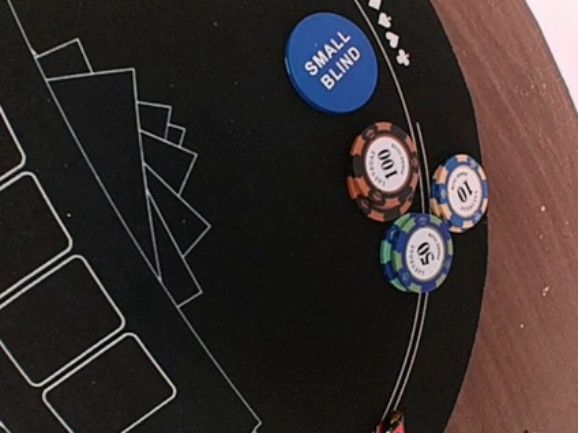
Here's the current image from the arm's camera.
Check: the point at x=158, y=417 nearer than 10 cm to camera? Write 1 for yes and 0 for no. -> 0
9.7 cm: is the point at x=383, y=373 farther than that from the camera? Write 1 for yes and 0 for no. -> 1
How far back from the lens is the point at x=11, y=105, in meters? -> 0.146 m.
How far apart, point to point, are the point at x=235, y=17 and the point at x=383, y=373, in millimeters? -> Around 183 mm, point to point.
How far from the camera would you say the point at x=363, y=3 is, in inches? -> It's roughly 8.5 in from the lens.
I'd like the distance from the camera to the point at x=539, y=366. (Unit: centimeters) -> That's 29.0 cm.
